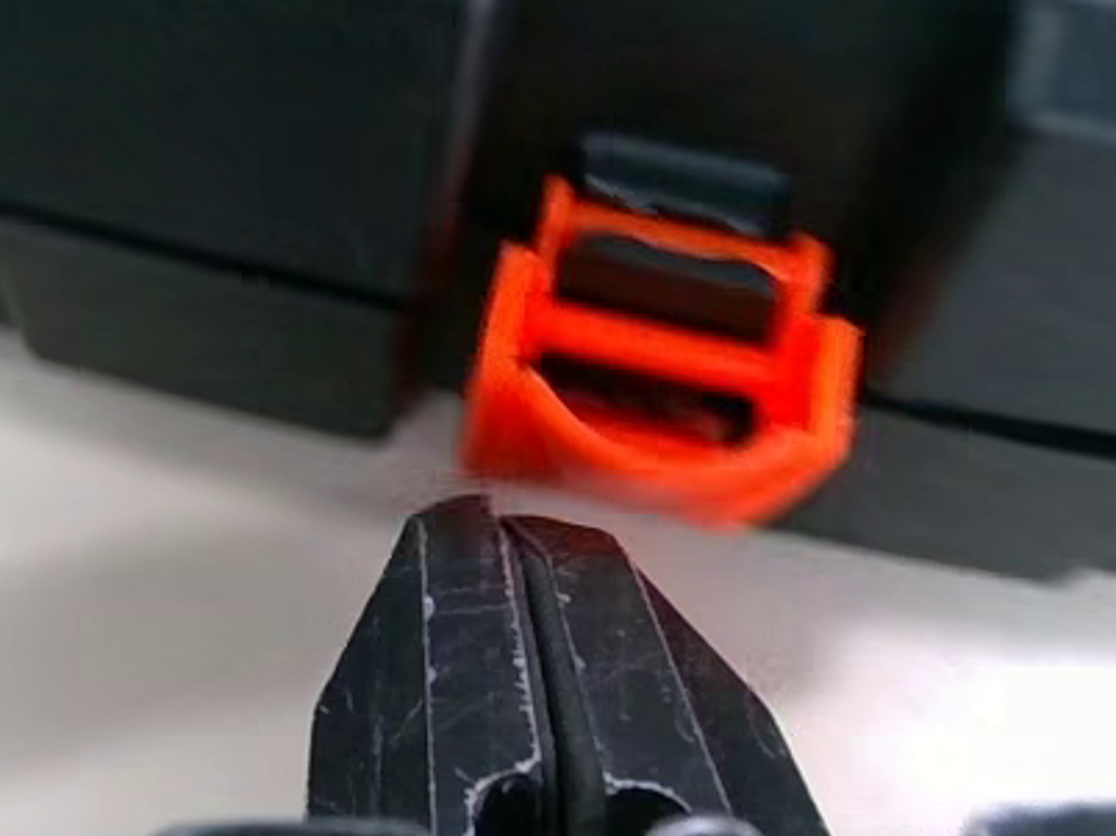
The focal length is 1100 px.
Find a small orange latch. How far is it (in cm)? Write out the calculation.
Location: (717, 429)
Opposite edges: (488, 320), (853, 403)
Apparent span = √((853 − 488)² + (403 − 320)²) = 374 px
Physical span ≈ 3.0 cm
Depth = focal length × physical span / apparent span = 1100 × 3.0 / 374 = 8.8 cm
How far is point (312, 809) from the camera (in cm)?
6.2
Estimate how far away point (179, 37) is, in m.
0.078
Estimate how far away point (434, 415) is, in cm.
11.9
